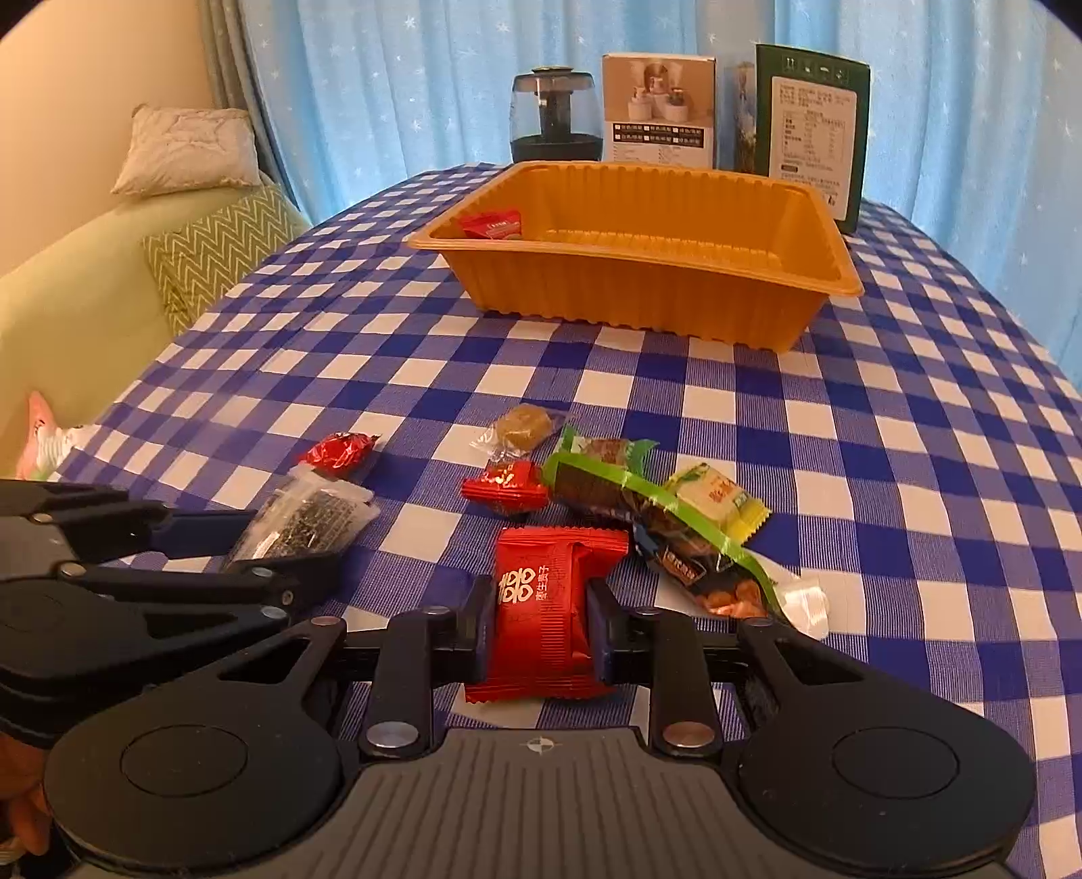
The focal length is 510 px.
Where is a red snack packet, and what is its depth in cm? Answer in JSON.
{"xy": [552, 601], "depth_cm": 13.2}
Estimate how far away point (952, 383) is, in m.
0.25
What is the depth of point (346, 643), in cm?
8.5
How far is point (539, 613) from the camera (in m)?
0.13
